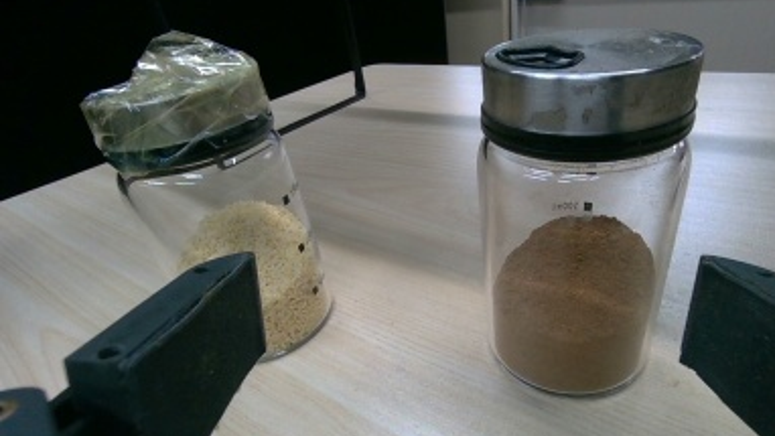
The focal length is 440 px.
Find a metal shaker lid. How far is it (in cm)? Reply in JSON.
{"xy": [589, 90], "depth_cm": 9.7}
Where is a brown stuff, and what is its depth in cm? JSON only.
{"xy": [575, 282], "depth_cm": 12.4}
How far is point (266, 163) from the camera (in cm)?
15.7
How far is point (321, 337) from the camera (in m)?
0.190
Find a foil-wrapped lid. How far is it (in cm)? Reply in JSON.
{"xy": [189, 110], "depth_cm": 13.1}
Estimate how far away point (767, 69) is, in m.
1.299
